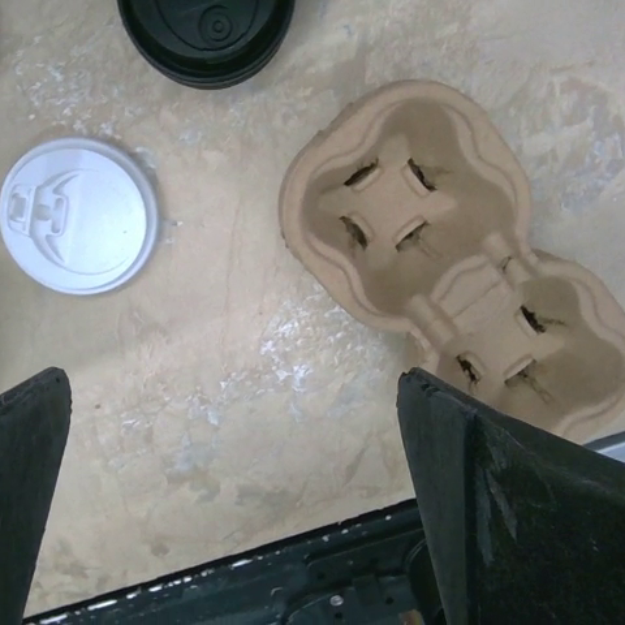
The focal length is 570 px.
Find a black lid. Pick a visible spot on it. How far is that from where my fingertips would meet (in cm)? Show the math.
Where the fingertips would meet: at (233, 379), depth ≈ 15.0 cm
Black lid: at (211, 39), depth ≈ 27.0 cm
Forward = object depth − fingertip depth = 27.0 − 15.0 = 12.0 cm
Right of the fingertips ≈ -1.2 cm
Down from the fingertips ≈ -15.1 cm
Straight-line distance = √(forward² + right² + down²) = √(12.0² + (-1.2)² + (-15.1)²) = 19.3 cm
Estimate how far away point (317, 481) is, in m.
0.400
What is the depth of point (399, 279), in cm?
30.2
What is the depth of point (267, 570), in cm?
42.3
